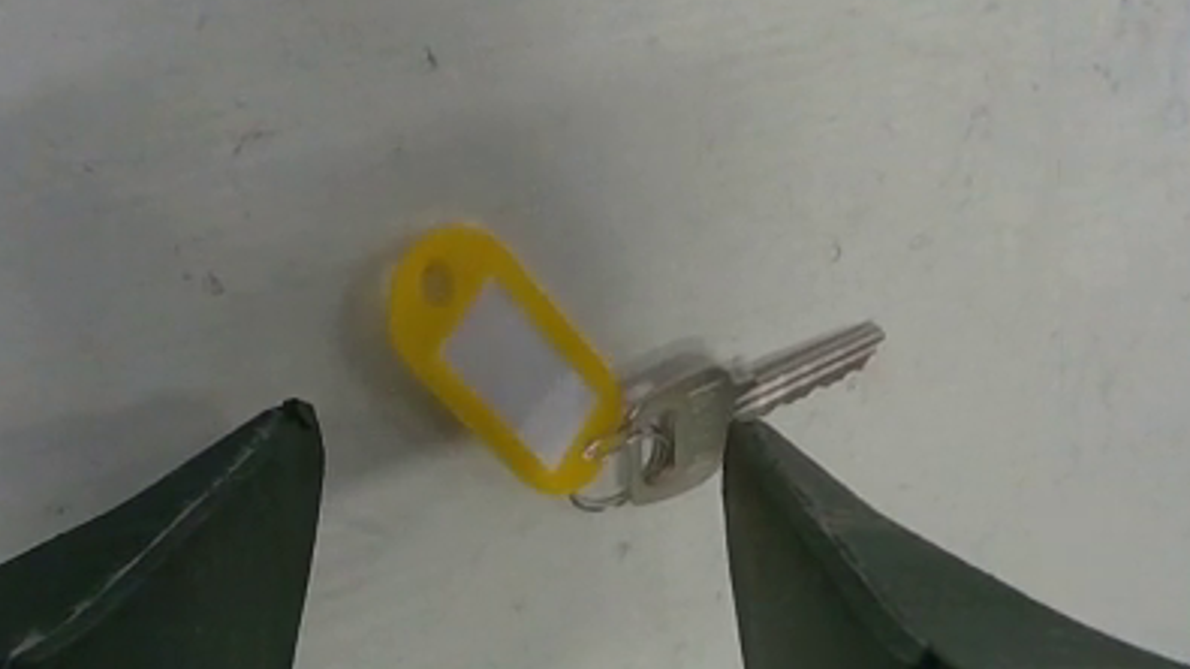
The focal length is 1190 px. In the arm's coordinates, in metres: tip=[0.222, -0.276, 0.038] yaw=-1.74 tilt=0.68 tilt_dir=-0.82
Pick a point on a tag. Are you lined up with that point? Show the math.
Tag: at (483, 336)
Spot straight below the gripper: (454, 376)
Gap right in the image ≈ 0.005 m
Gap up in the image ≈ 0.005 m
Image right, in the arm's axes = (cos(yaw), sin(yaw)) = (cos(-1.74), sin(-1.74)) = (-0.168, -0.986)
Image up, in the arm's axes = (-sin(yaw), cos(yaw)) = (0.986, -0.168)
Move = gap right × image right + gap up × image up = 0.005 × (-0.168, -0.986) + 0.005 × (0.986, -0.168) = (0.004, -0.006) m
Target = tip + move = (0.222, -0.276) + (0.004, -0.006) = (0.226, -0.282) m
Distance to move = √(0.004² + (-0.006)²) = 0.007 m
Lined up (within 0.02 m)? 0.007 < 0.02, so yes
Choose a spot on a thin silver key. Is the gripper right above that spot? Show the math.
Thin silver key: at (685, 417)
Spot straight below the gripper: (454, 376)
Gap right in the image ≈ 0.041 m
Gap up in the image ≈ -0.016 m
Image right, in the arm's axes = (cos(yaw), sin(yaw)) = (cos(-1.74), sin(-1.74)) = (-0.168, -0.986)
Image up, in the arm's axes = (-sin(yaw), cos(yaw)) = (0.986, -0.168)
Move = gap right × image right + gap up × image up = 0.041 × (-0.168, -0.986) + (-0.016) × (0.986, -0.168) = (-0.023, -0.038) m
Target = tip + move = (0.222, -0.276) + (-0.023, -0.038) = (0.199, -0.314) m
Distance to move = √((-0.023)² + (-0.038)²) = 0.044 m
Lined up (within 0.02 m)? 0.044 ≥ 0.02, so no
